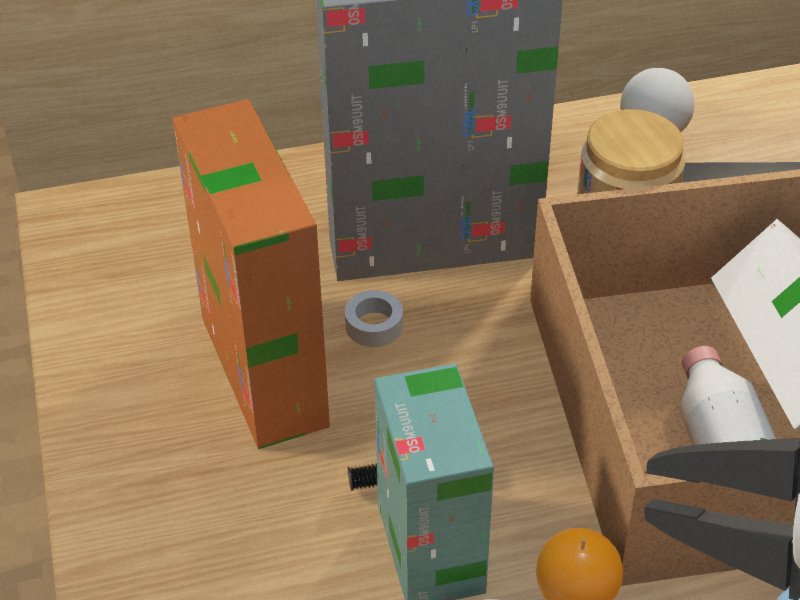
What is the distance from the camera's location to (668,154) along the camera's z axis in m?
1.228

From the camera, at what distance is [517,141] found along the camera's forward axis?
1231mm

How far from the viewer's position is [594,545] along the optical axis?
1046mm

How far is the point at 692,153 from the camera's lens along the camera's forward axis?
1.435 meters

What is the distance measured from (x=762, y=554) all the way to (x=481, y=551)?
22.8 cm

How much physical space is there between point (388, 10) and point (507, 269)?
0.302 metres

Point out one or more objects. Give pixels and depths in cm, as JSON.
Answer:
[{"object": "ball", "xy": [660, 95], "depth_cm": 139.6}, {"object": "box", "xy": [255, 270], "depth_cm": 104.4}]

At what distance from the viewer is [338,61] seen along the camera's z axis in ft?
3.751

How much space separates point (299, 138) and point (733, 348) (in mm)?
610

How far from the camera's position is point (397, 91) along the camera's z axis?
117.3cm

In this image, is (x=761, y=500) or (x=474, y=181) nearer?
(x=761, y=500)

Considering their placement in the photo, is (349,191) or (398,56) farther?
(349,191)

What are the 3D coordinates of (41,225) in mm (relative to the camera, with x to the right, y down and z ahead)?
(-334, -69, 1370)

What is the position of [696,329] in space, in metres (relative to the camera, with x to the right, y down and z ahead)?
(0.256, 0.025, 1.266)

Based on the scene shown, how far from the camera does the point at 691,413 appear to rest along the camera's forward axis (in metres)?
1.145

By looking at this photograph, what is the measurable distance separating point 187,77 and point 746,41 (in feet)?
2.147

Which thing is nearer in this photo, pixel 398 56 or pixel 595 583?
pixel 595 583

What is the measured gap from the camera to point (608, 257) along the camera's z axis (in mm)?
1260
